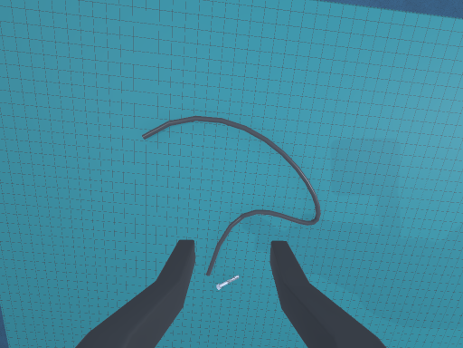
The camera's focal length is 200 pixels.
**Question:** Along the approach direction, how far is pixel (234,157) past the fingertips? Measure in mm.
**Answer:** Approximately 73 mm.

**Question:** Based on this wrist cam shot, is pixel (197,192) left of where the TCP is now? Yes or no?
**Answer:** yes

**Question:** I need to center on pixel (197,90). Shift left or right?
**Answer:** I'd say left.

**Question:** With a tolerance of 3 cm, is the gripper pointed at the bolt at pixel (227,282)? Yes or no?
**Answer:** no

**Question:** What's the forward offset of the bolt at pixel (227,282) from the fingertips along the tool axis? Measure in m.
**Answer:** Estimated 0.07 m.

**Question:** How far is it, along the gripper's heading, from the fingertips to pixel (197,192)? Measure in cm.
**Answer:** About 7 cm along the axis.

